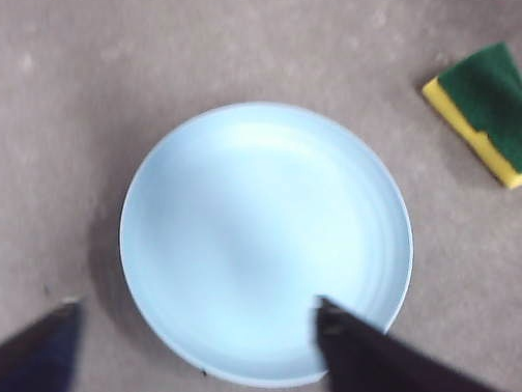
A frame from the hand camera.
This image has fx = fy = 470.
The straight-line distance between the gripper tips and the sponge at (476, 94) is thirty-four centimetres.
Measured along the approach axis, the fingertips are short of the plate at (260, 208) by twenty-two centimetres.
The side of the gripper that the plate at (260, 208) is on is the right.
